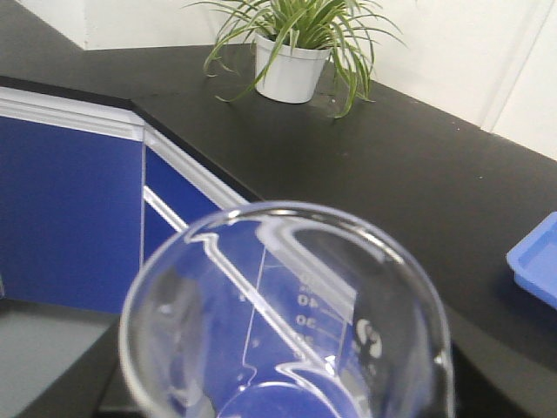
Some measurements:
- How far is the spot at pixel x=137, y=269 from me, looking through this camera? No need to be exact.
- ~119 centimeters
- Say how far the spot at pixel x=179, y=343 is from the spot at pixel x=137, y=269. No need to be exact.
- ~116 centimeters
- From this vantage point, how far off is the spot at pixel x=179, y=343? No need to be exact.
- ~10 centimeters
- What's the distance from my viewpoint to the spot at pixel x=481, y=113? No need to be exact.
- ~116 centimeters
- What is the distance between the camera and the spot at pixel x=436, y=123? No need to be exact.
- ~112 centimeters
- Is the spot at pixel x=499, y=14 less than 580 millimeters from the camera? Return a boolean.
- false
